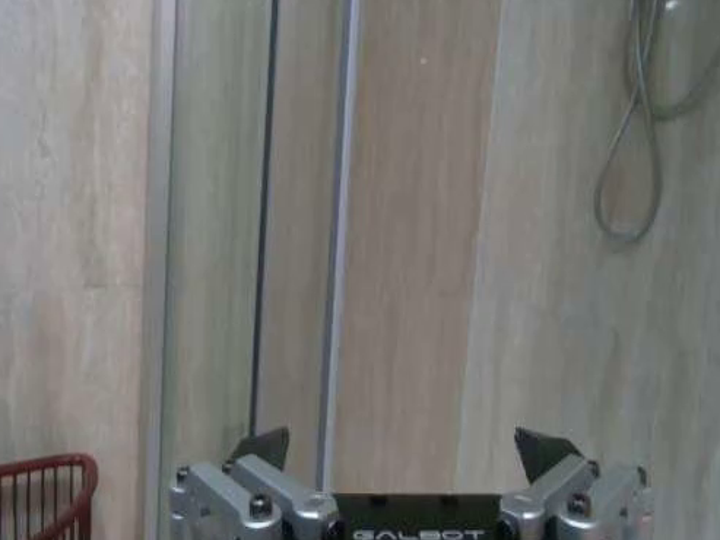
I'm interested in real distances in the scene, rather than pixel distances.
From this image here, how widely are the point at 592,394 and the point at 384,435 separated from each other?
493mm

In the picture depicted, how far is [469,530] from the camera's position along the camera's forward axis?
0.429 ft

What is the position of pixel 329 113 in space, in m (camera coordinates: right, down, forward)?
(-0.029, -0.117, 0.477)

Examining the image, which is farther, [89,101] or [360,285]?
[360,285]

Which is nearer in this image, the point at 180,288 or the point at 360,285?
the point at 180,288

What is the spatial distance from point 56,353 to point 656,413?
1100 millimetres

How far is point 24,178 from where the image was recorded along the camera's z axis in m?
0.72

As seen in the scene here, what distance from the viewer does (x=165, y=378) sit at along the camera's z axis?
834 mm

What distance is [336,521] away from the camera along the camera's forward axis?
12.9 cm

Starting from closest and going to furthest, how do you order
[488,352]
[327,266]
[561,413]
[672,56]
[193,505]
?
1. [193,505]
2. [327,266]
3. [672,56]
4. [561,413]
5. [488,352]

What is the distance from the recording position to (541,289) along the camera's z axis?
3.793 feet

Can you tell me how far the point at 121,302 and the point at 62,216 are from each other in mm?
132

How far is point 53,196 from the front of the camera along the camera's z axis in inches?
29.12

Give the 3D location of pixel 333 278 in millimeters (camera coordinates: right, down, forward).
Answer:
(-25, 6, 478)

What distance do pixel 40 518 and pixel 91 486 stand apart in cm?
11.5

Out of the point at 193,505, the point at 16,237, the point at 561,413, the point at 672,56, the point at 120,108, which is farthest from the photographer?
the point at 561,413

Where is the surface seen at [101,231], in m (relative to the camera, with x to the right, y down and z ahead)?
(-0.413, -0.046, 0.781)

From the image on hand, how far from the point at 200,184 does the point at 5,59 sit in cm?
28.8

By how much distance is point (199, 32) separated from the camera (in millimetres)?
822

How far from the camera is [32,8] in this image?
0.71 meters

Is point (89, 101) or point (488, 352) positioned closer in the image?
point (89, 101)

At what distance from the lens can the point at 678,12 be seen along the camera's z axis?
93.5 centimetres

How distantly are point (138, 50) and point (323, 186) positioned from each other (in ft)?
1.59
